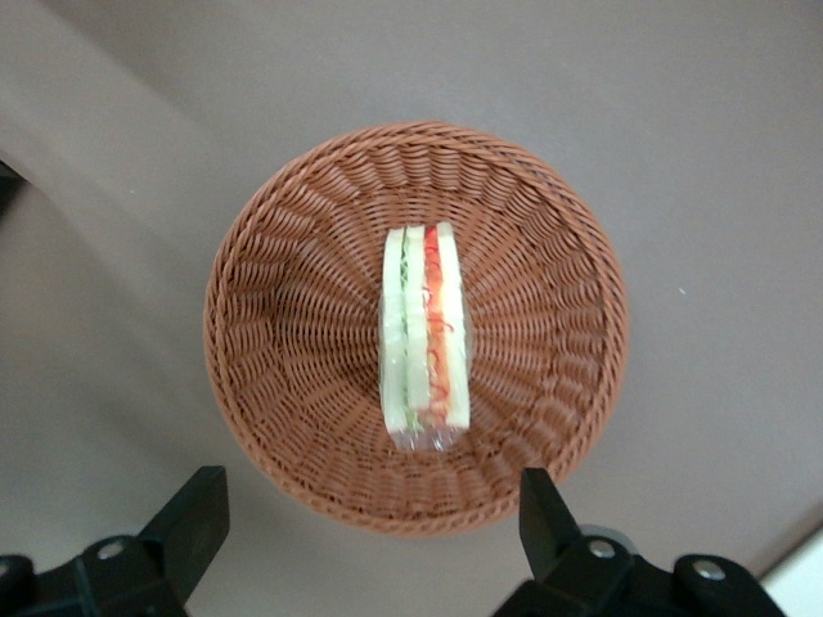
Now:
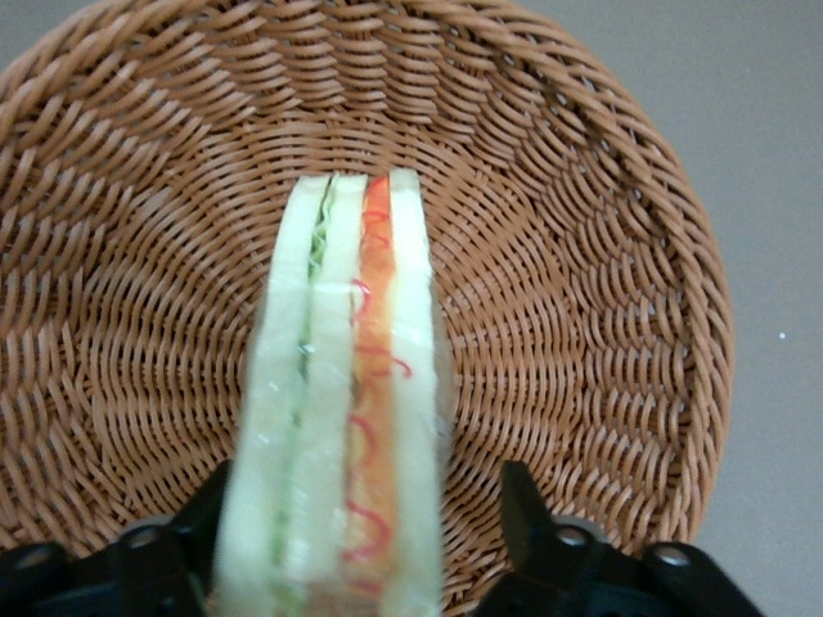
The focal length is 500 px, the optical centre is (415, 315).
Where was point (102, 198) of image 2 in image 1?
[284, 249]
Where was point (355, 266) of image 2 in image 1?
[423, 280]
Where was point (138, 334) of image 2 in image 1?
[306, 319]
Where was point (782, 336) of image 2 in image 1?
[681, 291]
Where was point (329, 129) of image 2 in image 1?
[400, 198]
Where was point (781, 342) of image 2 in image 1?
[681, 295]
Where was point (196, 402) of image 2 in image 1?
[339, 354]
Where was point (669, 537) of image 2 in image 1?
[599, 407]
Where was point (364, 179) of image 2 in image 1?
[423, 228]
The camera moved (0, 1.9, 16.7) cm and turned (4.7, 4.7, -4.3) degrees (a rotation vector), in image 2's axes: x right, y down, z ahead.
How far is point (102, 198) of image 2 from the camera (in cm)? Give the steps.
Same point in image 1: (284, 249)
Lens distortion: small
With the camera's turn undone = (284, 249) rotated by (-4.7, -4.7, 4.3) degrees = (244, 278)
Parallax in x = 244 - 102 = 142 px
Pixels from centre = 244 - 415 = -171 px
Depth = (focal length * move right - pixels from centre * move ahead) / parallax = (500 * 0 - (-171) * 16.7) / 142 = (0 - (-2855.7)) / 142 = 2855.7 / 142 = 20.1 cm
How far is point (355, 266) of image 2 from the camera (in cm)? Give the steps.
Same point in image 1: (423, 280)
Lens distortion: small
With the camera's turn undone = (423, 280) rotated by (-4.7, -4.7, 4.3) degrees = (383, 320)
Parallax in y = 320 - 266 = 54 px
Pixels from centre = 320 - 315 = 5 px
Depth = (focal length * move down - pixels from centre * move ahead) / parallax = (500 * 1.9 - 5 * 16.7) / 54 = (950 - 83.5) / 54 = 866.5 / 54 = 16.0 cm
